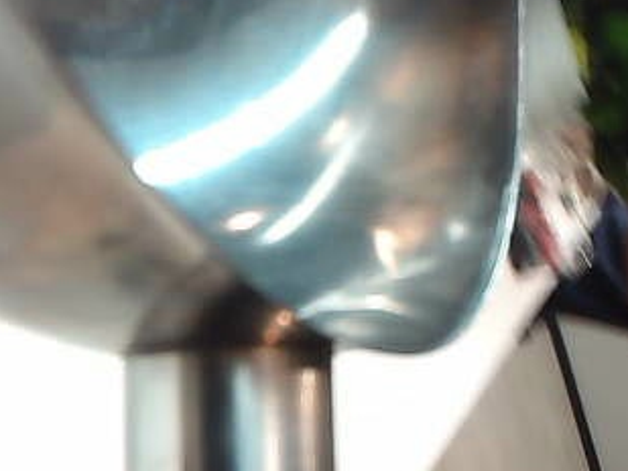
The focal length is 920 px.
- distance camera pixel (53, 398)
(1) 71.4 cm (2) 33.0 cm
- (2) 33.0 cm
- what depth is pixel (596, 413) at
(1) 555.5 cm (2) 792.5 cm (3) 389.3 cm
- (3) 389.3 cm
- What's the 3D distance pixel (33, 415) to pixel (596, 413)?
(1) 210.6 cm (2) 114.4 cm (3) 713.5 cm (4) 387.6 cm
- (4) 387.6 cm
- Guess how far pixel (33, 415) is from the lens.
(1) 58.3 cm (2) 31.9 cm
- (2) 31.9 cm
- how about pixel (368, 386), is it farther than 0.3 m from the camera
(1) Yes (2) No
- (1) Yes
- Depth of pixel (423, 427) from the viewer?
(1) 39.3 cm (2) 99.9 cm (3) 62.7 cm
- (3) 62.7 cm
